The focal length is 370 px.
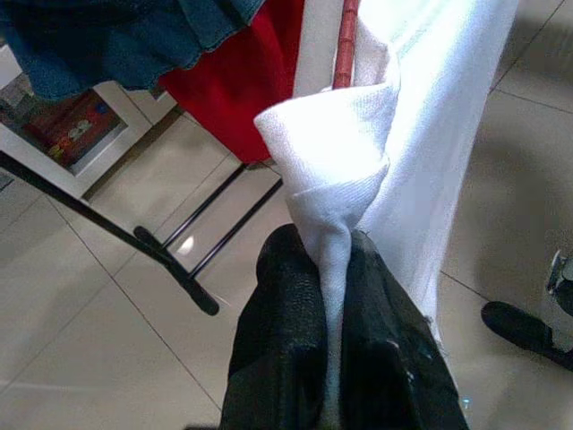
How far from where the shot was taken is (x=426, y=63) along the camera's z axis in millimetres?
105

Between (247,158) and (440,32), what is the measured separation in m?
0.918

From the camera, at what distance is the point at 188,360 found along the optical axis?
91.0 cm

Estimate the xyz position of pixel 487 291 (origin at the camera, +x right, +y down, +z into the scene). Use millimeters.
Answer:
(443, 168, 810)

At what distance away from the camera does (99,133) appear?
1197mm

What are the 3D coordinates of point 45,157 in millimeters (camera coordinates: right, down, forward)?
(-712, -172, 1068)

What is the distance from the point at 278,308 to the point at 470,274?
0.876 meters

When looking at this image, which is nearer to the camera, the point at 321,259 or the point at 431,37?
the point at 321,259

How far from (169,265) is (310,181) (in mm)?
1014

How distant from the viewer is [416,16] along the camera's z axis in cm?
10.3

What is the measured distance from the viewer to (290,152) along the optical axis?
0.207 feet

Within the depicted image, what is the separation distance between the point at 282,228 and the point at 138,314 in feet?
3.473

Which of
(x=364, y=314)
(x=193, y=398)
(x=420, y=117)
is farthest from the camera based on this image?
(x=193, y=398)

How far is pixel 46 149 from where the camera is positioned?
43.30 inches

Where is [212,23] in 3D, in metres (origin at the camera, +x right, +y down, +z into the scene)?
(-0.115, -0.292, 0.552)

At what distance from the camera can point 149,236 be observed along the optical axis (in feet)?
3.653

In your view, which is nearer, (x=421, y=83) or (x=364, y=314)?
(x=364, y=314)

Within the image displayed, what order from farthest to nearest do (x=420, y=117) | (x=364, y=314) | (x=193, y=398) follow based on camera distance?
(x=193, y=398) → (x=420, y=117) → (x=364, y=314)

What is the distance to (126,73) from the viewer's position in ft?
2.230

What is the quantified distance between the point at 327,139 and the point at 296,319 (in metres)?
0.031

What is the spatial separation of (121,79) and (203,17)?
243 millimetres

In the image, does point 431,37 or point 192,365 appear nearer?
point 431,37

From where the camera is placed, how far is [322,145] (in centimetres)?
6.3
